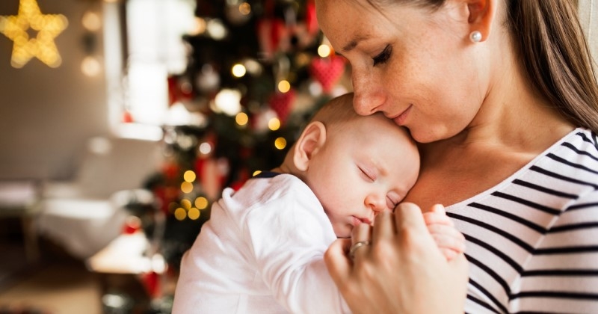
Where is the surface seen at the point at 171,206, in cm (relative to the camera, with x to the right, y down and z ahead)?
(-73, 29, 308)

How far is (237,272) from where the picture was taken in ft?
3.37

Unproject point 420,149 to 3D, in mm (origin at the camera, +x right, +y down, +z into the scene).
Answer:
(280, -16, 1235)

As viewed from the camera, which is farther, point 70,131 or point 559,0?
point 70,131

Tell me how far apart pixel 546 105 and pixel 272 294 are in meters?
0.63

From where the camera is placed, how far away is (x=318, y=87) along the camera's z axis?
2.94 metres

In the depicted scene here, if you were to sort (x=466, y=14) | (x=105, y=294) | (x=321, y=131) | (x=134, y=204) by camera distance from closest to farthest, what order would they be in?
(x=466, y=14), (x=321, y=131), (x=134, y=204), (x=105, y=294)

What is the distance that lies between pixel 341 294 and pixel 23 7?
264 inches

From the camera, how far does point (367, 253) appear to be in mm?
800

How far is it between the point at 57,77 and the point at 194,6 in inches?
179

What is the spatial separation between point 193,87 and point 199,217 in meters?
0.73

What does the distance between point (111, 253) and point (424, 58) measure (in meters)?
4.66

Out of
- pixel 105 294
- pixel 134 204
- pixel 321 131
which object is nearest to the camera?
pixel 321 131

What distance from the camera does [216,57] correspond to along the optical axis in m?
2.93

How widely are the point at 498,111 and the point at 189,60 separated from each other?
7.35 feet

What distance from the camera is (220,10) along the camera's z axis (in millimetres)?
2887

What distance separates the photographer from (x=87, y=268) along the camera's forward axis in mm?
5199

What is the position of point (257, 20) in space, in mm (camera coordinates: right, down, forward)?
(-220, -725, 2844)

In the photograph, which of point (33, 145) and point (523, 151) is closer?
point (523, 151)

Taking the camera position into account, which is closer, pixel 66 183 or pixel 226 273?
pixel 226 273

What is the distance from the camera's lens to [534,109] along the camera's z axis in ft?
3.36

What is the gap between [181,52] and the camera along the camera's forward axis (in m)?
6.60

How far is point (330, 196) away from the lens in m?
1.08
